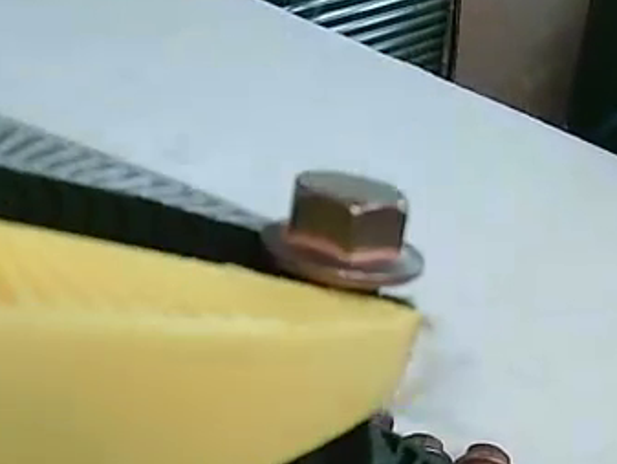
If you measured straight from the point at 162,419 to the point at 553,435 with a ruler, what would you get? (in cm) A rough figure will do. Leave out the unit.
24
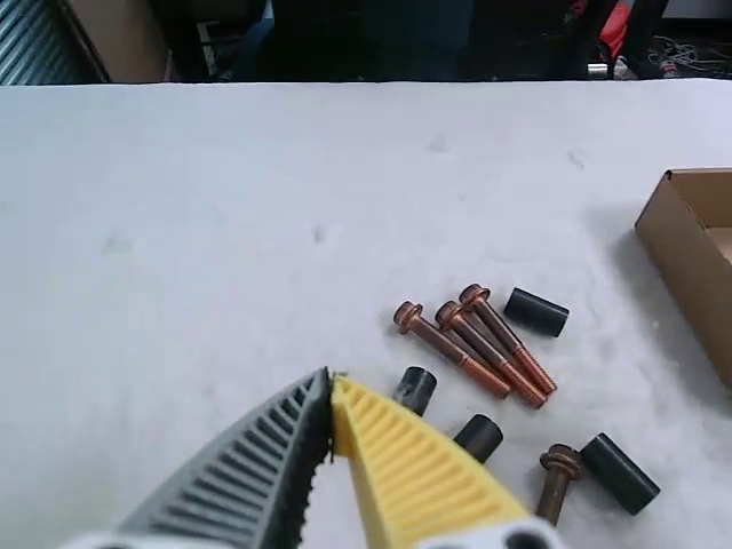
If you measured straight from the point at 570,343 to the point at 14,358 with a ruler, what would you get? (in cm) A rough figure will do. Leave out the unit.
36
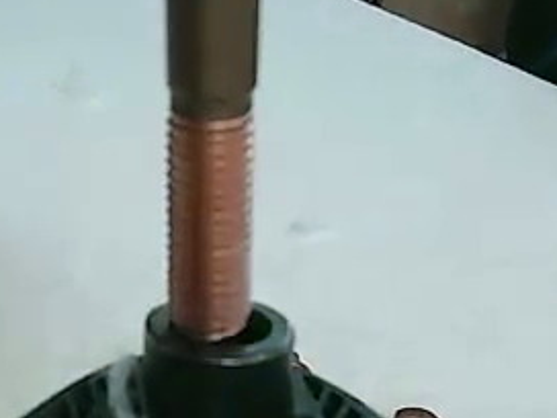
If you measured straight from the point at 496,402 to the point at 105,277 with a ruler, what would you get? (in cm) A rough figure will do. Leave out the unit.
13
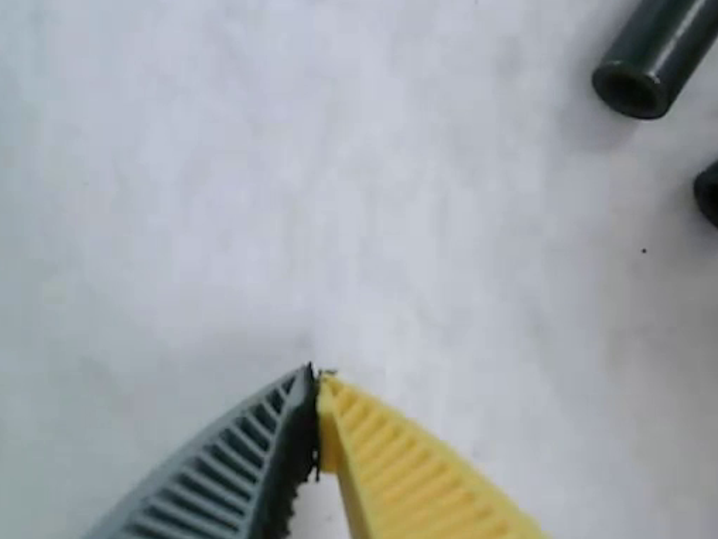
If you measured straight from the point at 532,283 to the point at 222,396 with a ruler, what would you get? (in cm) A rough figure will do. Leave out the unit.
8
